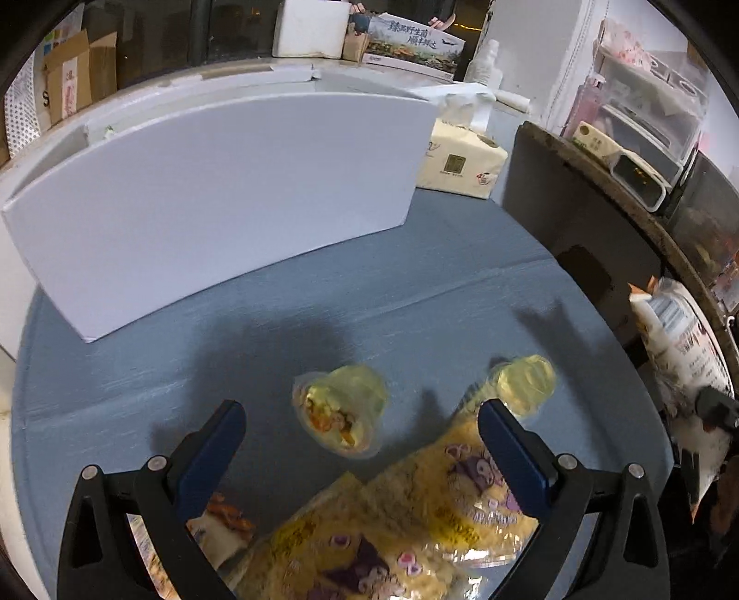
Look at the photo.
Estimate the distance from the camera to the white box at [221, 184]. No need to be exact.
125 mm or so.
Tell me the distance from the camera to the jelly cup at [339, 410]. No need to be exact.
Roughly 117 mm from the viewpoint.
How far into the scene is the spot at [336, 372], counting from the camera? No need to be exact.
It's roughly 128 mm from the lens.
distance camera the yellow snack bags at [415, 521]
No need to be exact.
Looks like 98 mm.
